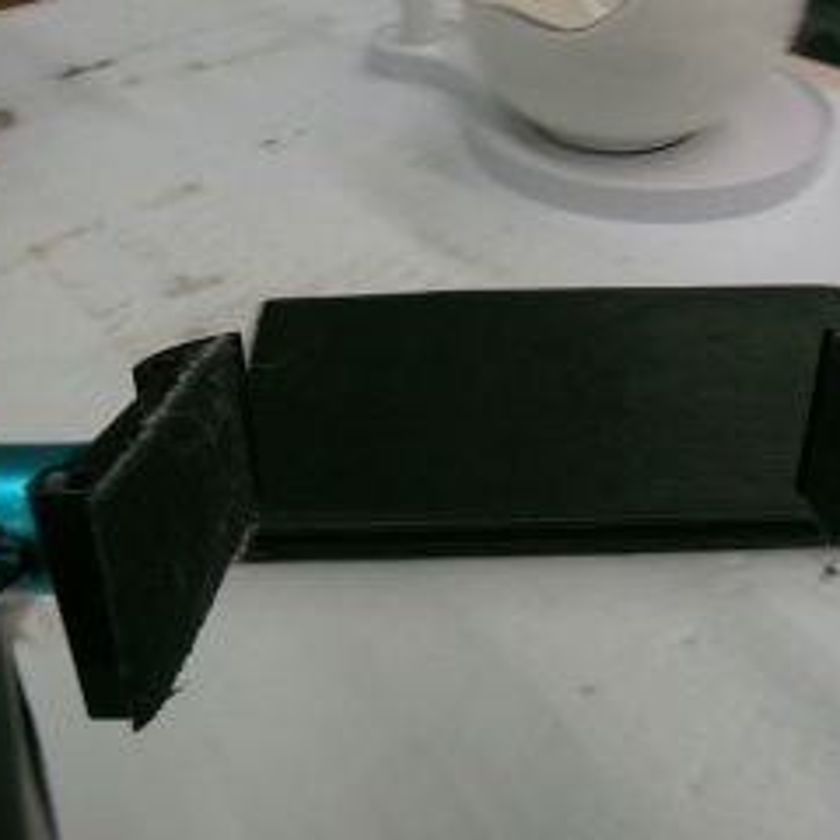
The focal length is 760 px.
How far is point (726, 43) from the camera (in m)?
0.27
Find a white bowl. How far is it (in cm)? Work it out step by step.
Location: (624, 82)
Edges: (488, 75), (764, 75)
Size in the image = 764 − 488 = 276 px
Actual size ≈ 10.6 cm
Depth = focal length × actual size / size in the image = 760 × 10.6 / 276 = 29.2 cm
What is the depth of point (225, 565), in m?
0.10
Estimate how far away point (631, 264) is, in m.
0.29
